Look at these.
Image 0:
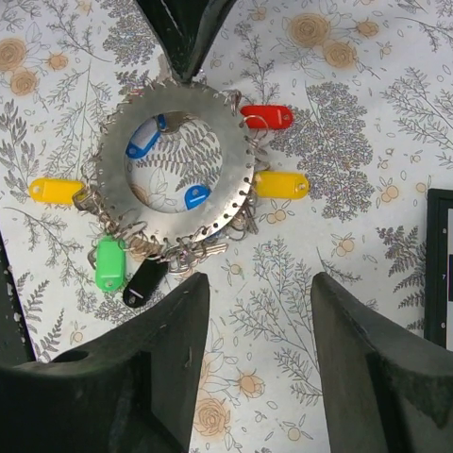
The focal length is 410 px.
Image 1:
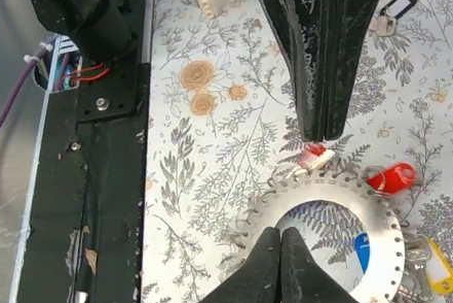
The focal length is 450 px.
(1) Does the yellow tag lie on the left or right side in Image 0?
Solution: left
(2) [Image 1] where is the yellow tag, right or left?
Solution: right
